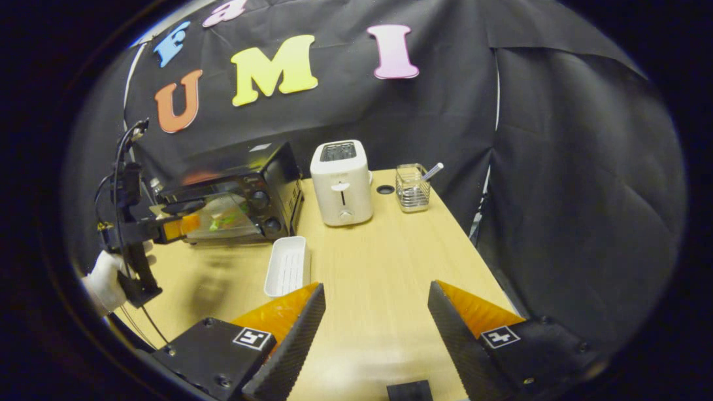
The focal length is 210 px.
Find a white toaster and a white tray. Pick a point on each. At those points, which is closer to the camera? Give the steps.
White toaster: at (338, 163), depth ≈ 41.5 cm
White tray: at (289, 267), depth ≈ 36.8 cm
Comparison: 36.8 < 41.5
Closer to the camera: white tray
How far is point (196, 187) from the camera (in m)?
0.328
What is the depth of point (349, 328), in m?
0.270
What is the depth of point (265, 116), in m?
0.670
